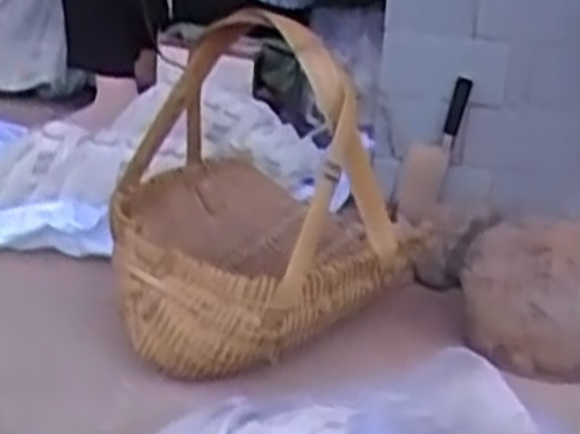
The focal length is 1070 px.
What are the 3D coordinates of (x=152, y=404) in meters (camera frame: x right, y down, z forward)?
(-0.175, 0.240, 1.363)

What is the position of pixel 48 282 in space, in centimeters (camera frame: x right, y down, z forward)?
(-37.0, 10.2, 165.7)

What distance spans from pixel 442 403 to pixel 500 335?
0.526m

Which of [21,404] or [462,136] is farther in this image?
[462,136]

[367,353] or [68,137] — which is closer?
[367,353]

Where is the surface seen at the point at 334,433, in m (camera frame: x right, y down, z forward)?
(0.038, 0.184, 0.901)

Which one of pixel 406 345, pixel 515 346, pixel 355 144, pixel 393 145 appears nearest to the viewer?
pixel 355 144

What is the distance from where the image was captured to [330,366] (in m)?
1.526

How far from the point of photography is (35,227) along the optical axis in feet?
5.387

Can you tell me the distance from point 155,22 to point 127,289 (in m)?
0.793

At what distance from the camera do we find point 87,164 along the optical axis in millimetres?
1750

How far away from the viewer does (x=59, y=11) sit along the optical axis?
7.318 ft

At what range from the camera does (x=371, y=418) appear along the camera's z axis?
92.1 cm

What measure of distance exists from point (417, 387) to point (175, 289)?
45.5cm

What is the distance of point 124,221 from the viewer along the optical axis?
144.9 cm

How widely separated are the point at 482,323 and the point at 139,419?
1.549ft

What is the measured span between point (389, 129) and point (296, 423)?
971 millimetres

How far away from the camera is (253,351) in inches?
51.79

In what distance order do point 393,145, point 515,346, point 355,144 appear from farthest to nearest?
point 393,145
point 515,346
point 355,144

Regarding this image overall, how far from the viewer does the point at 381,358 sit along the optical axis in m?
1.581

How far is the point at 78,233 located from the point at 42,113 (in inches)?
27.67

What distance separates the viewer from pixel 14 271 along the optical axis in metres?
1.664

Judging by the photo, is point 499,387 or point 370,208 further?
point 370,208
